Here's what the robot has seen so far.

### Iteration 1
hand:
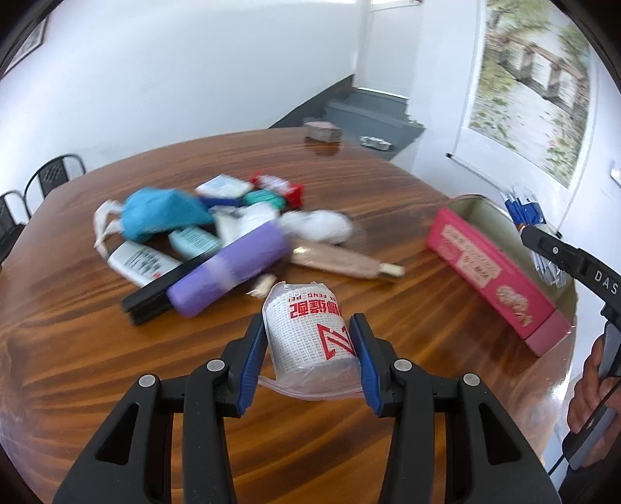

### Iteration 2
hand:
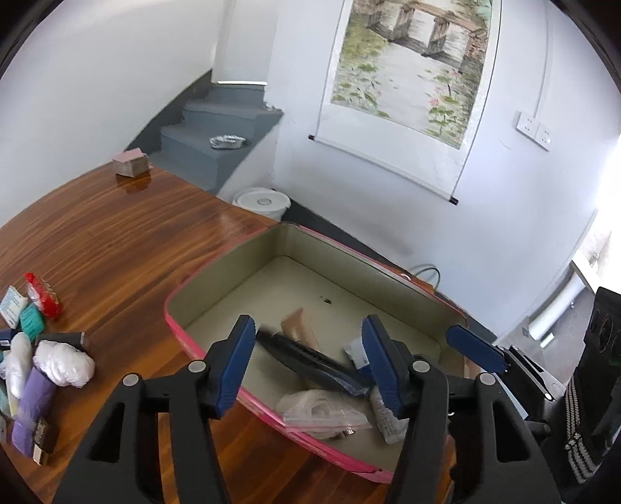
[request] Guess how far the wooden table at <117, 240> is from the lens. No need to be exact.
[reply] I'd say 28 cm.
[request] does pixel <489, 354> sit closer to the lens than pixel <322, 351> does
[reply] yes
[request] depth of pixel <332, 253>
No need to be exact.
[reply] Depth: 27 cm.
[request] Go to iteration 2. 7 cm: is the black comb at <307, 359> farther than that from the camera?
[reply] yes
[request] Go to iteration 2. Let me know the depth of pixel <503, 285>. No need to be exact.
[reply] Pixel <503, 285> sits about 84 cm away.
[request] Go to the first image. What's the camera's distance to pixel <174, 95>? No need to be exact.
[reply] Maybe 122 cm.
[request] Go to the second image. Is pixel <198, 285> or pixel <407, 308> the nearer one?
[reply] I'd say pixel <198, 285>.
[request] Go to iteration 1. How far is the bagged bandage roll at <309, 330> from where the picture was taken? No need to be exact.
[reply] The depth is 10 cm.
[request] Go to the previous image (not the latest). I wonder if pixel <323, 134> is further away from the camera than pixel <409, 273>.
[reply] yes
